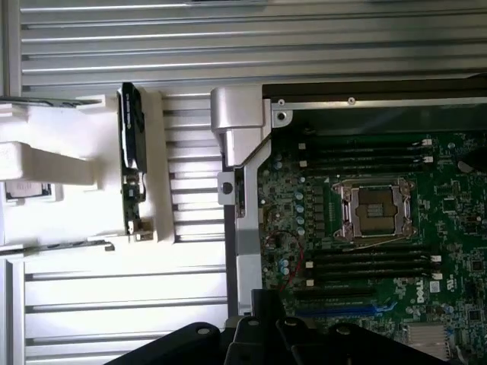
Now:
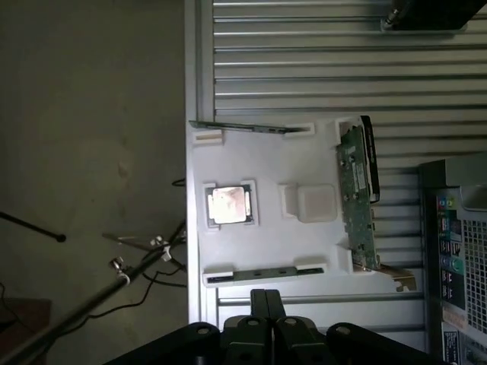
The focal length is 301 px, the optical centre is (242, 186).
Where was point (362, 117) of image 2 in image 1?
[124, 84]
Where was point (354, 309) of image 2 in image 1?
[161, 282]
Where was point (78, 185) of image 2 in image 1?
hidden
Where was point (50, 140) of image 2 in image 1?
out of view
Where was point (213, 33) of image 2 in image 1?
[22, 9]
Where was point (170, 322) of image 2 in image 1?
hidden
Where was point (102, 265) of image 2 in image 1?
hidden
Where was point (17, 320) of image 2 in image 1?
out of view
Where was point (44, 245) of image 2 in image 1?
out of view
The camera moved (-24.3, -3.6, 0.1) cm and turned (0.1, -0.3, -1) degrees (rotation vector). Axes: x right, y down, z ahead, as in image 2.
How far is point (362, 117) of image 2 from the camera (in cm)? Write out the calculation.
In image 1: (124, 84)
Lens distortion: small
With the camera's turn undone = (124, 84) rotated by (-0.1, 0.3, 1) degrees = (128, 83)
Disparity in x = 128 - 362 = -234 px
Pixels from centre = 128 - 242 = -114 px
Depth = (focal length * move right - pixels from centre * move ahead) / disparity = (301 * (-24.3) - (-114) * 0.1) / (-234) = (-7314.3 - (-11.4)) / (-234) = -7302.9 / (-234) = 31.2 cm
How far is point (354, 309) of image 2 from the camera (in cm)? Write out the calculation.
In image 1: (161, 282)
Lens distortion: small
With the camera's turn undone = (161, 282) rotated by (-0.1, 0.3, 1) degrees = (161, 281)
Disparity in x = 161 - 354 = -193 px
Pixels from centre = 161 - 242 = -81 px
Depth = (focal length * move right - pixels from centre * move ahead) / disparity = (301 * (-24.3) - (-81) * 0.1) / (-193) = (-7314.3 - (-8.1)) / (-193) = -7306.2 / (-193) = 37.9 cm
